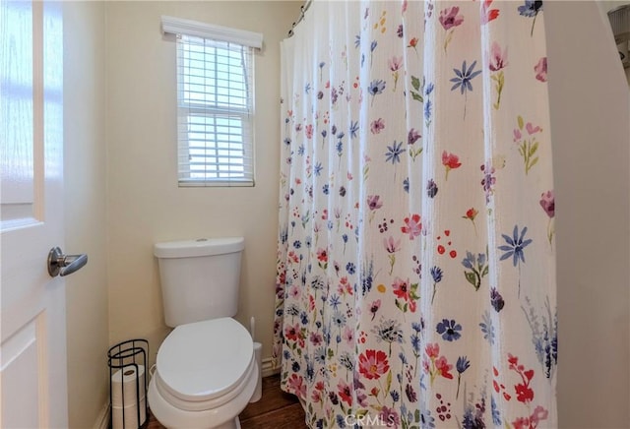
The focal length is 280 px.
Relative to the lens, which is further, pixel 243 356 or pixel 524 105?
pixel 243 356

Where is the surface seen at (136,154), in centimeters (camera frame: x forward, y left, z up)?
(142, 89, 30)

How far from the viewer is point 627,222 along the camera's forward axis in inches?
25.4

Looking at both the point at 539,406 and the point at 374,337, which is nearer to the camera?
the point at 539,406

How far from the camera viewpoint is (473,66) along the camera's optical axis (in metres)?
0.60

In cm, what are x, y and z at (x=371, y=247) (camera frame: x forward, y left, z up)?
(83, -17, -10)

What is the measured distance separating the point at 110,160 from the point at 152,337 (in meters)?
0.92

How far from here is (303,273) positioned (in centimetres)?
139

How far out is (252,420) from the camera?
53.1 inches

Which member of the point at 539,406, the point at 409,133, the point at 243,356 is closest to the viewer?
the point at 539,406

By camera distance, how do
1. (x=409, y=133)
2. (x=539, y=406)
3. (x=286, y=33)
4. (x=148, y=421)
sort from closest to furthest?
(x=539, y=406)
(x=409, y=133)
(x=148, y=421)
(x=286, y=33)

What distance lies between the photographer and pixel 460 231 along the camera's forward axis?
2.04 ft

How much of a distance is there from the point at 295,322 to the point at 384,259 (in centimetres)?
81

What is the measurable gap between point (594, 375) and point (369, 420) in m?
0.58

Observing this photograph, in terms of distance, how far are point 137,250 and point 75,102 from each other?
715 millimetres

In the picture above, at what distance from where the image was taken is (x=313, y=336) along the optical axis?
4.10ft

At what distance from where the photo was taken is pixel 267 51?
1.65 meters

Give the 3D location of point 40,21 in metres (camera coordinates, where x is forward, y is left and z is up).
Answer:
(0.58, 0.56, 0.39)

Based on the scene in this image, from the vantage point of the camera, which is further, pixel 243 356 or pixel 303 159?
pixel 303 159

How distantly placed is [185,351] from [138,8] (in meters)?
1.63

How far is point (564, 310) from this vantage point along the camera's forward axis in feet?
2.17

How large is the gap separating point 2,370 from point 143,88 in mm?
1363

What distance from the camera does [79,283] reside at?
104cm
